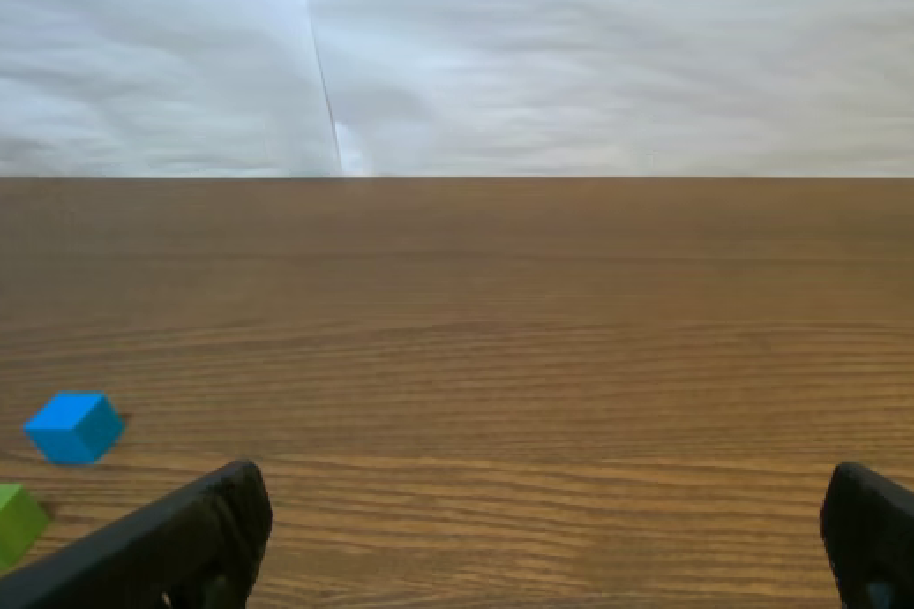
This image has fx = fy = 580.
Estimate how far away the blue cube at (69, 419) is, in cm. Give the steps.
Real size ≈ 4.1 cm
Endpoints: (52, 397), (99, 457)
Size in pixels = √((99 − 52)² + (457 − 397)²) = 76 px
Distance from the camera = focal length × real size ÷ size in pixels = 580 × 4.1 ÷ 76 = 31.3 cm
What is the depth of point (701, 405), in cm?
33.8
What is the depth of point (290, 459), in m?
0.307
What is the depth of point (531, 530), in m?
0.272
